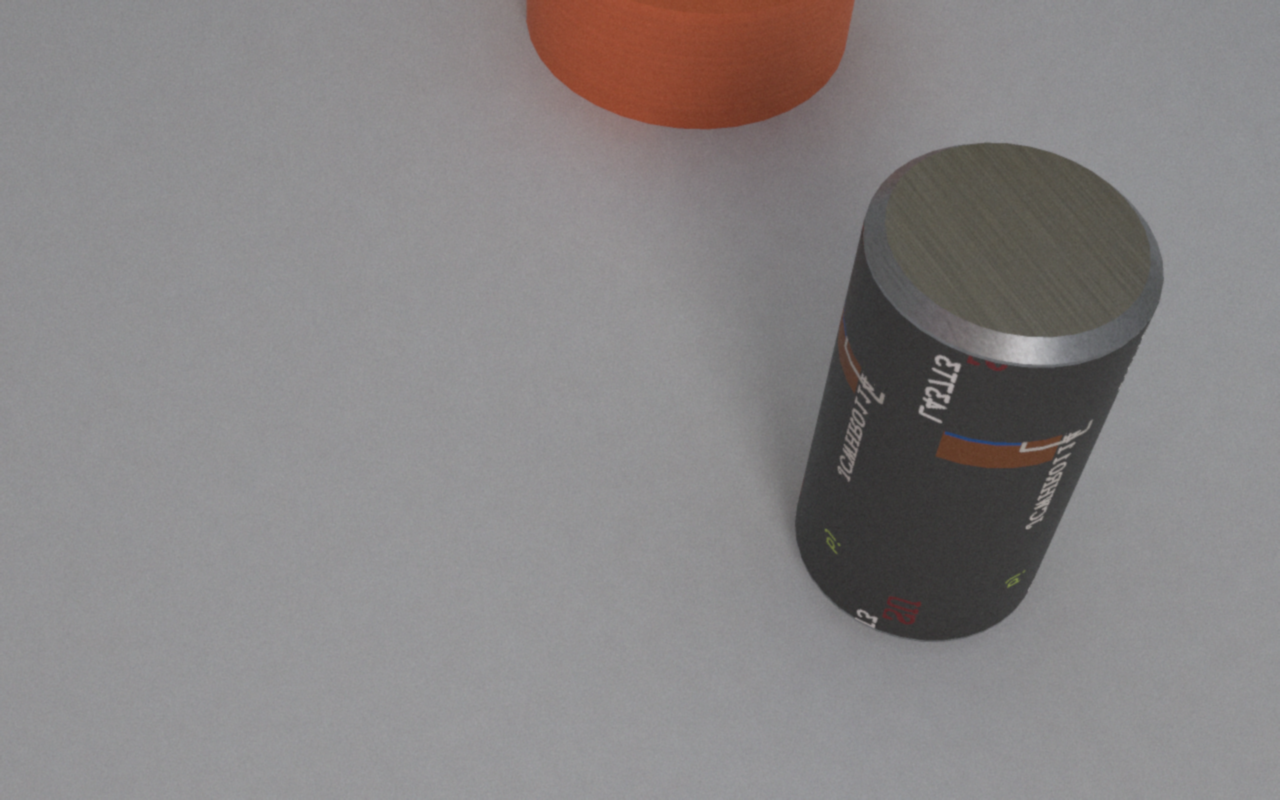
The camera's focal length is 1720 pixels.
The camera sees the can @ column 969, row 383 at a depth of 365 mm.
The can @ column 969, row 383 is approximately 64 mm in width.
